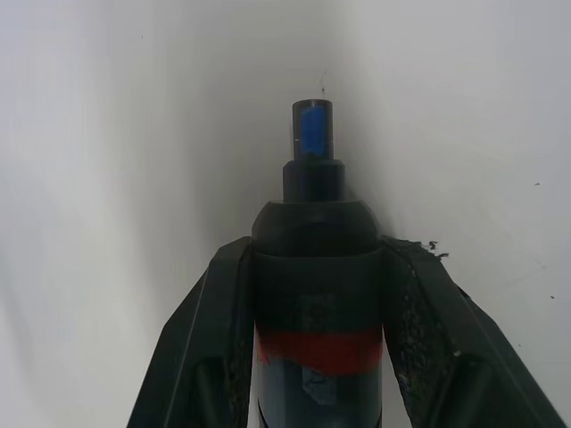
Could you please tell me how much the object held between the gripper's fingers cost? Sorry, I can't tell.
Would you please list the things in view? I can see two dark gripper fingers, a dark object with red and blue markings held between them, and a pale surface with a few small dark specks.
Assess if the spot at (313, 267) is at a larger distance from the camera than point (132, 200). No.
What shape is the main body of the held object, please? It looks roughly cylindrical, narrowing in steps towards its tip.
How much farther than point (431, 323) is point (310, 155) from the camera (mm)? 28 mm.
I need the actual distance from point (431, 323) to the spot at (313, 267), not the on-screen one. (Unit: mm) 27 mm.
